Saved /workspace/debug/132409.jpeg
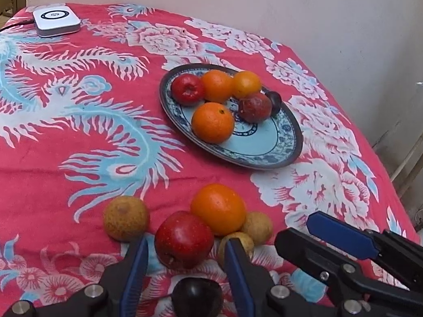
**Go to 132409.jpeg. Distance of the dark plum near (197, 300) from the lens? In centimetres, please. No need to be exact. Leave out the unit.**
11

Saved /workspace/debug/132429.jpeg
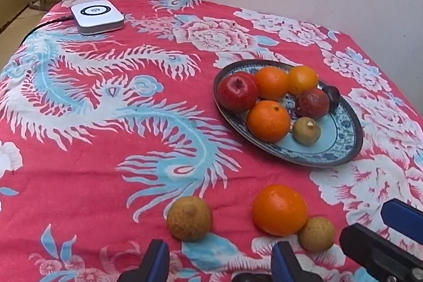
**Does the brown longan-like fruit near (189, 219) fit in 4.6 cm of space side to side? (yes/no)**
yes

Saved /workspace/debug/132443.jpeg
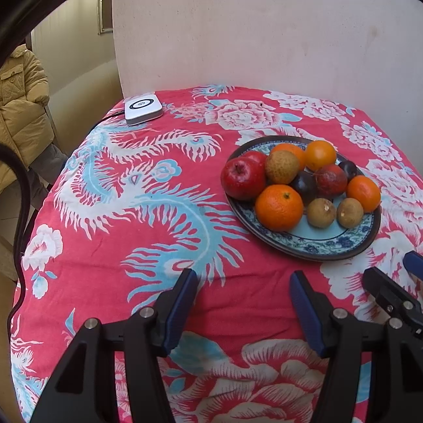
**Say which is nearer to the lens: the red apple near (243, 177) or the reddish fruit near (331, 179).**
red apple

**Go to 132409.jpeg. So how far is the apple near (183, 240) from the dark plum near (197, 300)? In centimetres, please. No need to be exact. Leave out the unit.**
3

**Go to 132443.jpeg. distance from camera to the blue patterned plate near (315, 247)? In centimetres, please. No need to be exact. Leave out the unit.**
14

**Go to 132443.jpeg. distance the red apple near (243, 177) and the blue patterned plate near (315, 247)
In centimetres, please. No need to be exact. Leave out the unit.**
7

